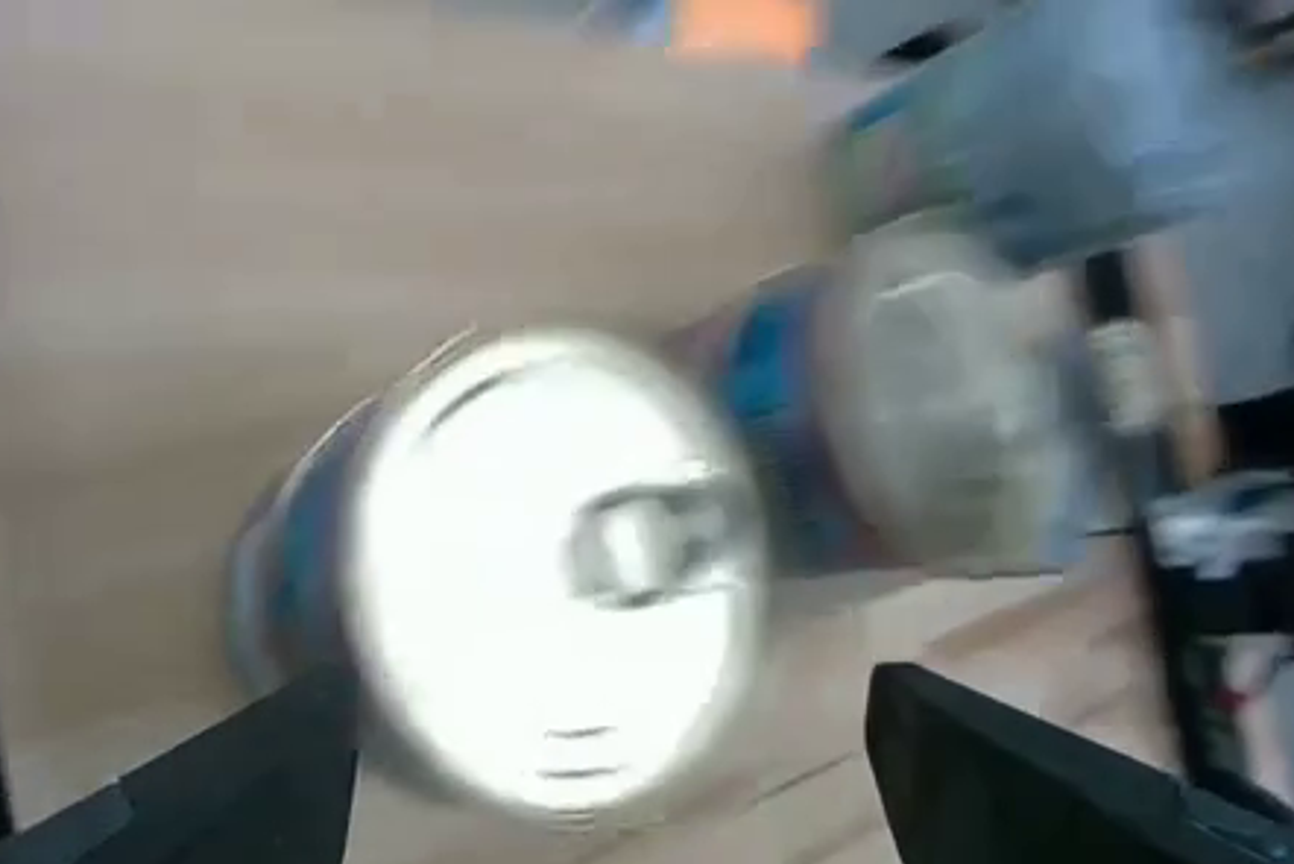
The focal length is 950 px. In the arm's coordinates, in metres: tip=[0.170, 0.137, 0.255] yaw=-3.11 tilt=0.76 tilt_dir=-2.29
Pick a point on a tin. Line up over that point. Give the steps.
Tin: pixel (502, 552)
Spot straight below the gripper: (455, 704)
Gap right in the picture: about 0.007 m
Gap up in the picture: about 0.024 m
Picture right, in the arm's axes = (cos(yaw), sin(yaw)) = (cos(-3.11), sin(-3.11)) = (-1.000, -0.032)
Picture up, in the arm's axes = (-sin(yaw), cos(yaw)) = (0.032, -1.000)
Move = gap right * picture right + gap up * picture up = 0.007 * (-1.000, -0.032) + 0.024 * (0.032, -1.000) = (-0.006, -0.024) m
Goal = tip + move = (0.170, 0.137) + (-0.006, -0.024) = (0.164, 0.113) m
Length of the move = sqrt((-0.006)^2 + (-0.024)^2) = 0.025 m
Lined up already (within 0.02 m)? 0.025 >= 0.02, so no
